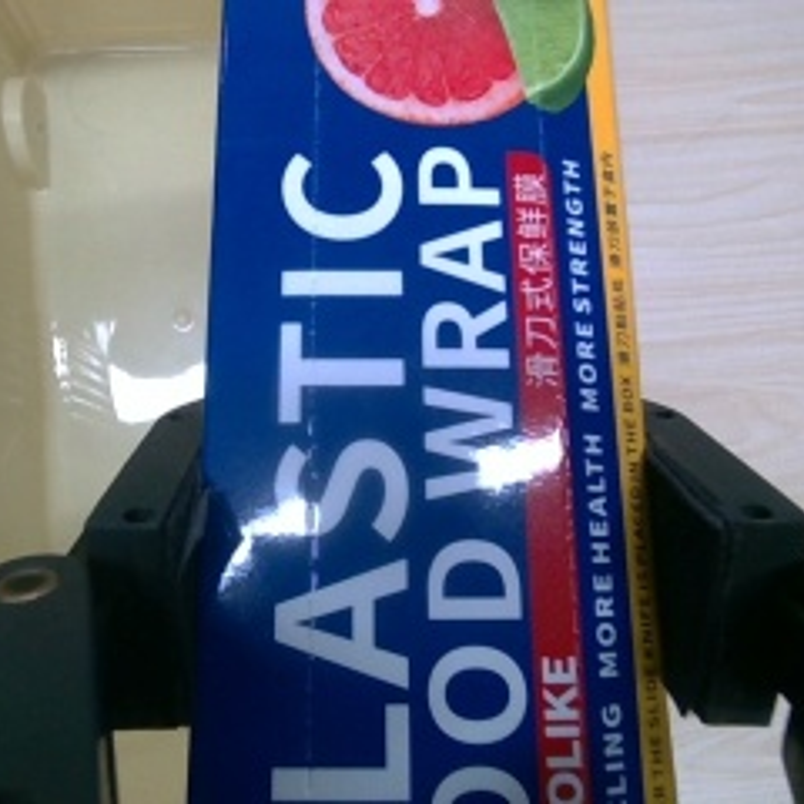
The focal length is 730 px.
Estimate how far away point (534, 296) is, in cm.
8.7
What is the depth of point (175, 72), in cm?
37.2
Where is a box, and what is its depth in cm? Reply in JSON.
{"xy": [430, 671], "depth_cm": 7.8}
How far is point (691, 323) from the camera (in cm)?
39.5
